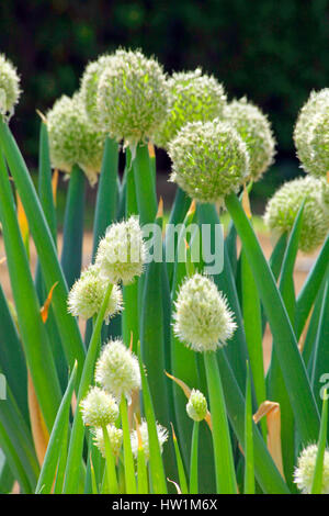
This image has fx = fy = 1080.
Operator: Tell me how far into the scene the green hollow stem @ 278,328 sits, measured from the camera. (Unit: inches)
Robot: 29.5 inches
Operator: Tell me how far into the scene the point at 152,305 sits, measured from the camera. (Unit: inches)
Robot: 32.6 inches
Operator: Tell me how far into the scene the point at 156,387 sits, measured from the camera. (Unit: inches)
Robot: 33.4 inches
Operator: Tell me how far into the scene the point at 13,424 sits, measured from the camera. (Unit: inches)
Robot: 36.2 inches
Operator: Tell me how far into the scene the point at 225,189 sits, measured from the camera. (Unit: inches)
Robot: 29.0 inches
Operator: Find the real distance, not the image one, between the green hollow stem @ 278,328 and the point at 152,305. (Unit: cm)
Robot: 11.8 centimetres
